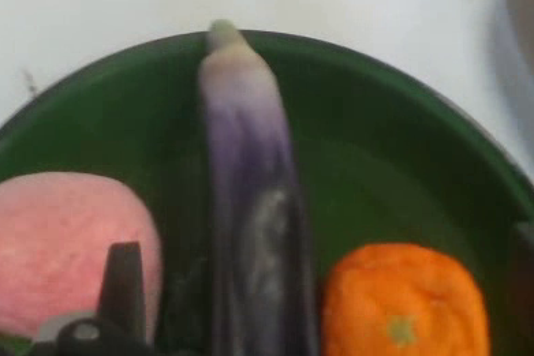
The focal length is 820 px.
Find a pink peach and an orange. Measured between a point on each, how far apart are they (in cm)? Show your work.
Pink peach: at (40, 248), depth ≈ 24.3 cm
Orange: at (404, 317), depth ≈ 24.5 cm
Difference in the image plane ≈ 10.9 cm
Depth difference = 24.5 - 24.3 = 0.2 cm
Distance = √(difference in the image plane² + depth difference²) = √(10.9² + 0.2²) = 10.9 cm
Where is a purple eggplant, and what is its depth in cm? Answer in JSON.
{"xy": [251, 199], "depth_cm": 26.4}
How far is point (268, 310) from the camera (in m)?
0.25
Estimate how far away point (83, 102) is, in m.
0.31
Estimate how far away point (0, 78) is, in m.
0.35
